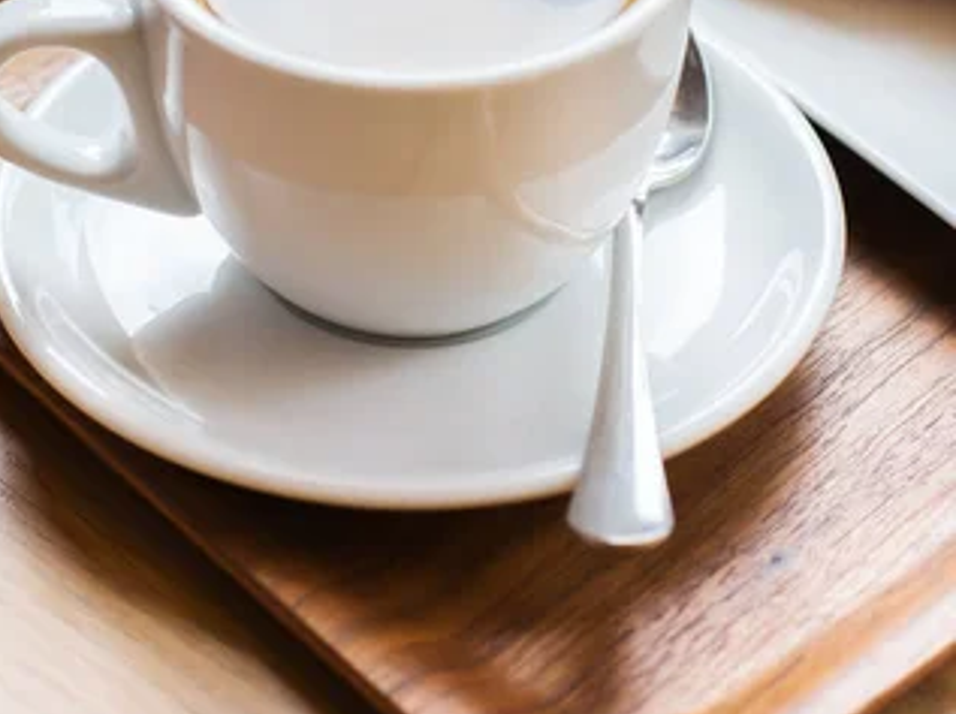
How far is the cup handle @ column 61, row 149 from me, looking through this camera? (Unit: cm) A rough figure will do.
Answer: Looks like 51 cm.
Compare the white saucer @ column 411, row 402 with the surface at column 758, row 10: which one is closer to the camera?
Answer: The white saucer @ column 411, row 402.
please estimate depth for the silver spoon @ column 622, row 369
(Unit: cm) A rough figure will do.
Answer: Roughly 47 cm.
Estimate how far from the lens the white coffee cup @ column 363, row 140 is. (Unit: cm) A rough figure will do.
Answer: That's 46 cm.
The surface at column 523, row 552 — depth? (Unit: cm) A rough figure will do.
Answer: Looks like 47 cm.
